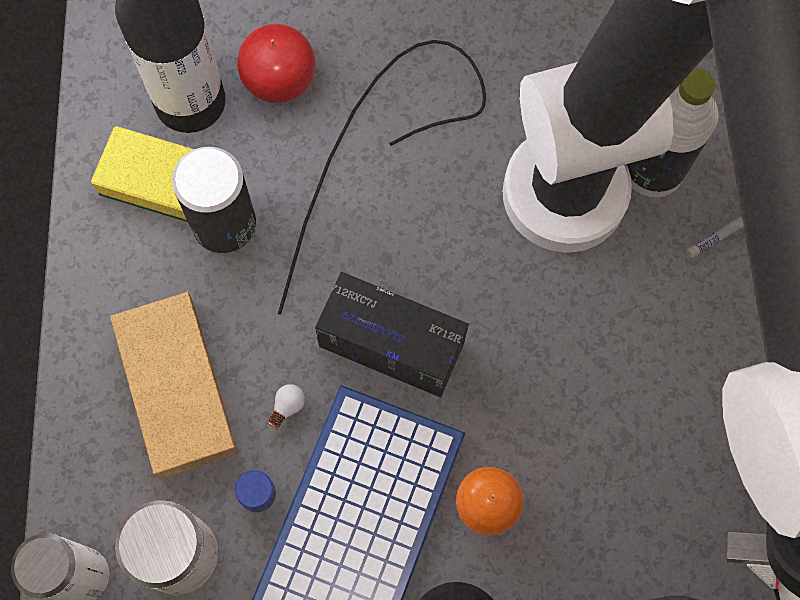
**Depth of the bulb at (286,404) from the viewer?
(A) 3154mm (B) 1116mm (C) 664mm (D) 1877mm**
B

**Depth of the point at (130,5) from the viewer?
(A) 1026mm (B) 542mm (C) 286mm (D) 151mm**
A

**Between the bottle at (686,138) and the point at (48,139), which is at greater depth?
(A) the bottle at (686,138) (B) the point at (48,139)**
B

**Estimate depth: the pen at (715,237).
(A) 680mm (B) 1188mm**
B

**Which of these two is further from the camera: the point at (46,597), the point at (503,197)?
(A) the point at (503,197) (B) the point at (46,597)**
A

